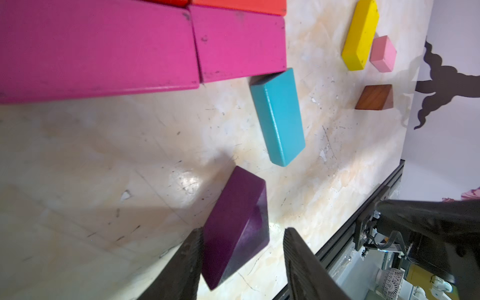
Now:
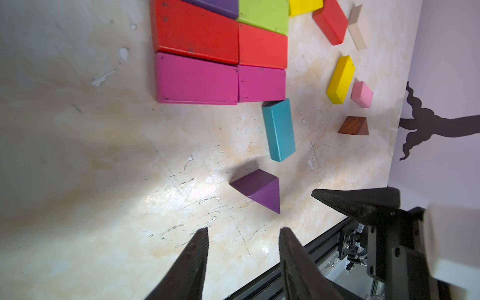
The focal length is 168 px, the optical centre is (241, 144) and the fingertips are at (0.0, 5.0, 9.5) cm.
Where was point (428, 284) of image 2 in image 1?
out of view
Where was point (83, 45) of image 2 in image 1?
out of view
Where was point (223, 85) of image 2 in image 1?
[161, 50]
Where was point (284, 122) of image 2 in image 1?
[286, 105]
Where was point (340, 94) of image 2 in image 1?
[361, 56]
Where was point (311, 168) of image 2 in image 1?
[324, 160]
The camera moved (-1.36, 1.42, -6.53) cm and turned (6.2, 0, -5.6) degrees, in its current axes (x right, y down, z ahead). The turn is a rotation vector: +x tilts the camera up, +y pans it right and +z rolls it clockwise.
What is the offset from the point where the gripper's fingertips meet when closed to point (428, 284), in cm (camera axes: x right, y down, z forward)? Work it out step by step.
Same point in image 1: out of view, so can't triangulate
Depth ≈ 12.6 cm
Right of the camera ≈ 14.1 cm
Down from the camera ≈ 9.9 cm
Offset = (right, down, depth) - fingertips = (14.1, 9.9, 12.6) - (0.0, 5.0, 9.5) = (14.1, 4.9, 3.1) cm
Would closing now pinch that exact spot? no
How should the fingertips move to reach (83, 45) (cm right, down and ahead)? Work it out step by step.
Same point in image 1: out of view, so can't triangulate
Depth ≈ 9.3 cm
Right of the camera ≈ -8.8 cm
Down from the camera ≈ -5.1 cm
Offset = (right, down, depth) - fingertips = (-8.8, -5.1, 9.3) - (0.0, 5.0, 9.5) = (-8.8, -10.1, -0.2) cm
Would closing now pinch that exact spot? no
